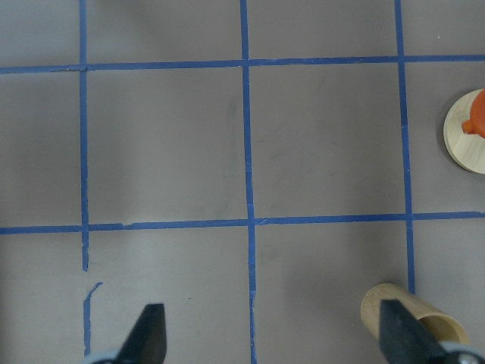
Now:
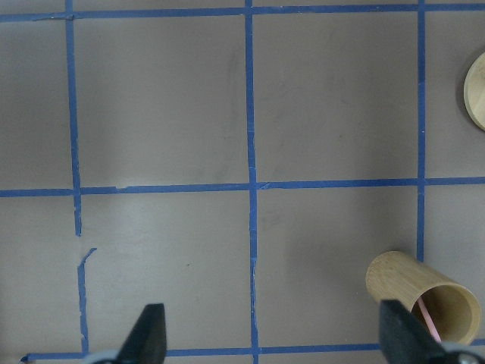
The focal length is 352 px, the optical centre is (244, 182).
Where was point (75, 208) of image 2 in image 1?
[83, 244]
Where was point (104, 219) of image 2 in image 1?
[110, 254]
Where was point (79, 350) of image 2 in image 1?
out of view
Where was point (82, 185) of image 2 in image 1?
[90, 222]
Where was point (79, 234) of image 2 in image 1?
[86, 269]
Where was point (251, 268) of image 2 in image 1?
[250, 301]
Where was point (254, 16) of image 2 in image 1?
[250, 67]
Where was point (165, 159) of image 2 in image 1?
[169, 197]
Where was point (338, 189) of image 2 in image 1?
[331, 225]
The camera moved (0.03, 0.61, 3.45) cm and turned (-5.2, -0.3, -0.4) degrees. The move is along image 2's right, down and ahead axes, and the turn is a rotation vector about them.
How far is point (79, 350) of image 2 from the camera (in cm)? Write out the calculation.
Same point in image 1: out of view, so can't triangulate
Depth by eye: about 50.6 cm
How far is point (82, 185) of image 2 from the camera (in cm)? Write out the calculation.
Same point in image 1: (90, 222)
Lens distortion: small
Corrected for the turn = (90, 222) rotated by (5.2, 0.3, 0.4) degrees = (93, 189)
Shift in x = 93 - 82 = 11 px
Pixels from centre = 93 - 244 = -151 px
Depth = (focal length * move right - pixels from centre * move ahead) / shift = (352 * 0.03 - (-151) * 3.45) / 11 = (10.56 - (-520.95)) / 11 = 531.51 / 11 = 48.3 cm
